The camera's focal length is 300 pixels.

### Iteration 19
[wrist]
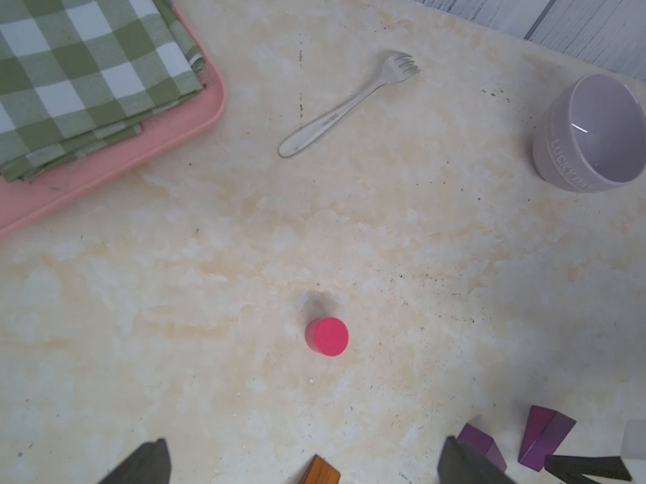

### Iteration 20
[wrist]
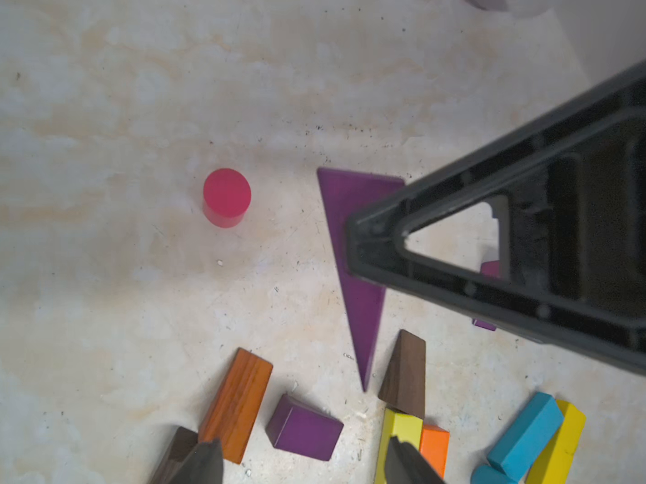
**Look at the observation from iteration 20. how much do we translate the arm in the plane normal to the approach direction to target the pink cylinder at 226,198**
Left by 0.044 meters and up by 0.043 meters.

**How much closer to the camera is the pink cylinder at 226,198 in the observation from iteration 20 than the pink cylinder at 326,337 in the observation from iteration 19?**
0.055 meters.

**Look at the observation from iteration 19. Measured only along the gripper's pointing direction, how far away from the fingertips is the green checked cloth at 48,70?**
0.212 meters.

